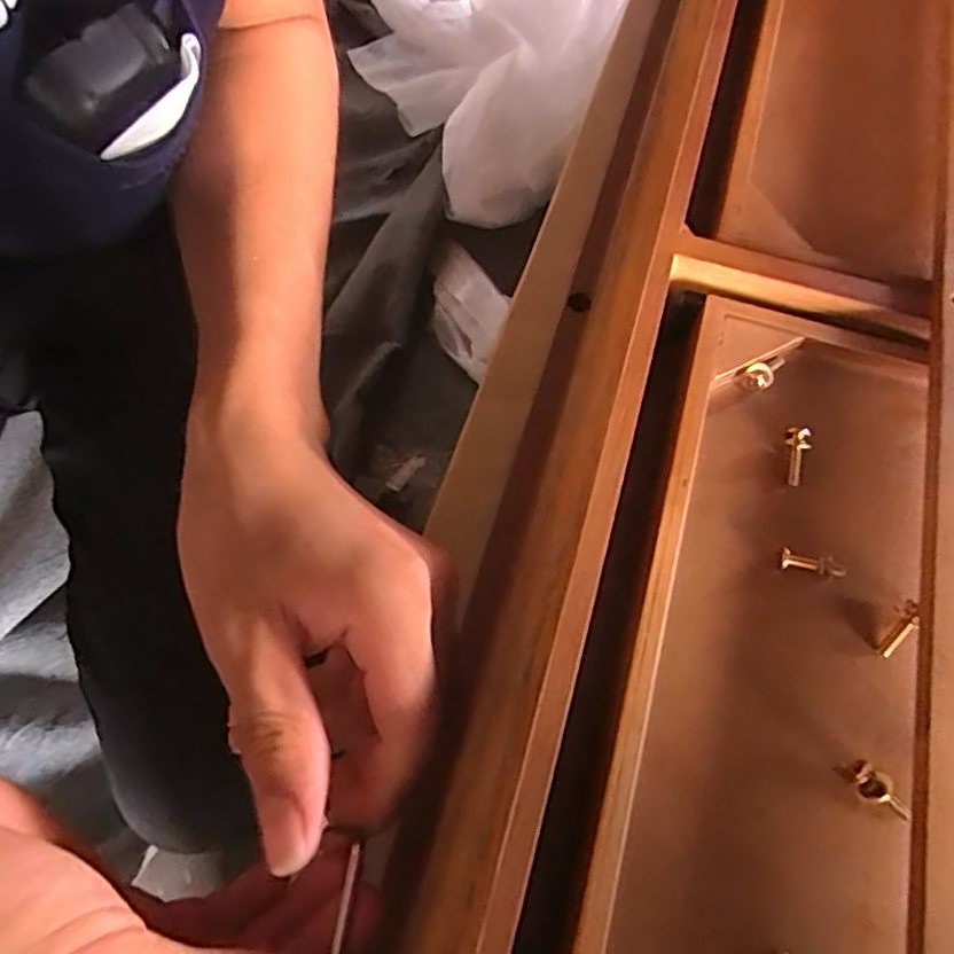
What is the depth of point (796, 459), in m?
0.395
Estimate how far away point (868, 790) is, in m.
0.323
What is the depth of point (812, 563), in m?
0.369
